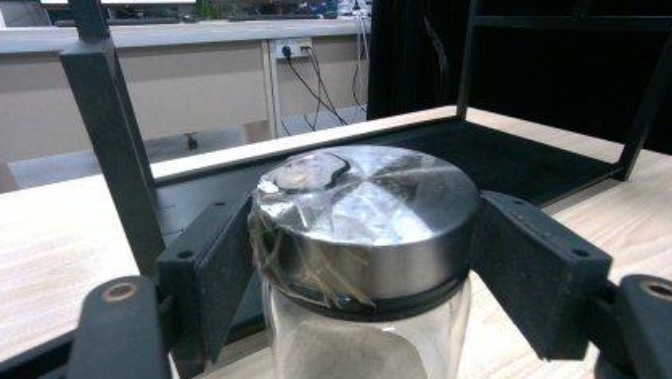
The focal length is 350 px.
- In this picture, how far from the camera is the surface at 299,58?
1) 2.66 m
2) 1.57 m
- 2
- From this vantage point, how far off is the surface at 266,60?
1) 0.76 m
2) 1.51 m
- 2
- From the camera, how far is the surface at 190,278?
1) 0.13 m
2) 0.07 m
- 2
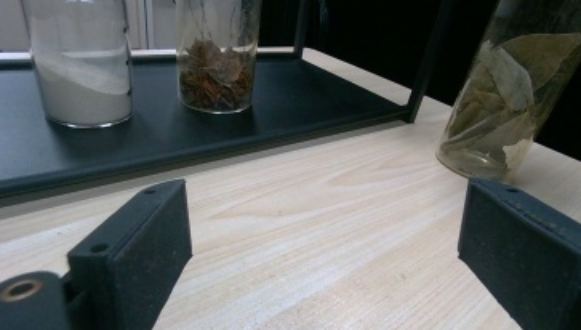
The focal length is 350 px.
- In this picture, how far from the camera is the surface at 15,167?
1) 0.09 m
2) 0.42 m
3) 0.92 m
4) 0.19 m
- 4
- From this vantage point, how far off is the surface at 77,287?
1) 0.06 m
2) 0.02 m
3) 0.04 m
4) 0.01 m
- 1
- From the camera, how far is the surface at 196,220?
1) 0.31 m
2) 0.19 m
3) 0.52 m
4) 0.85 m
- 2
